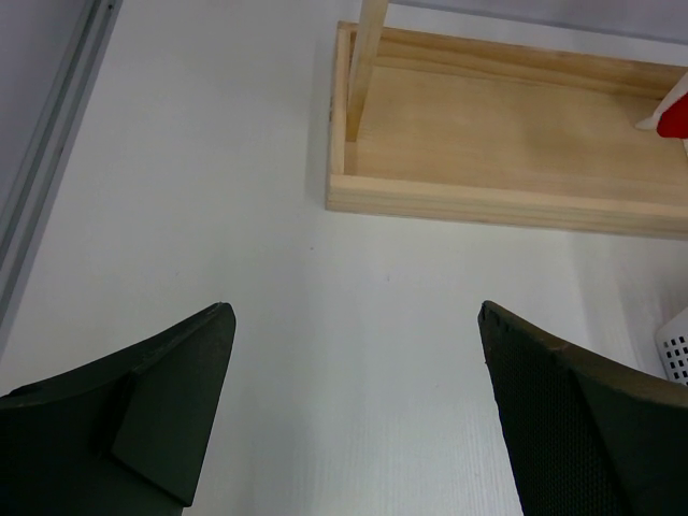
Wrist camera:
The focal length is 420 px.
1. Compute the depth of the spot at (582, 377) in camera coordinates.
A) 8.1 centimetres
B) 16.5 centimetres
A)
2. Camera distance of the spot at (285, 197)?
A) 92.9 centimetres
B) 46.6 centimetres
B)
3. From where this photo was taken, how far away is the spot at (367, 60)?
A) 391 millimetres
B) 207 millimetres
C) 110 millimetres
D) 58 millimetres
A)
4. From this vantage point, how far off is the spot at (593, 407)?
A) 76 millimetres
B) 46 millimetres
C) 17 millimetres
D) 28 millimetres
A)
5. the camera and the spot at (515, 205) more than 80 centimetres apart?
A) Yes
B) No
B)
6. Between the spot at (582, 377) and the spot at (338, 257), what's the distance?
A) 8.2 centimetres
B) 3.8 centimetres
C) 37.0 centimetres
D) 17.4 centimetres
C)
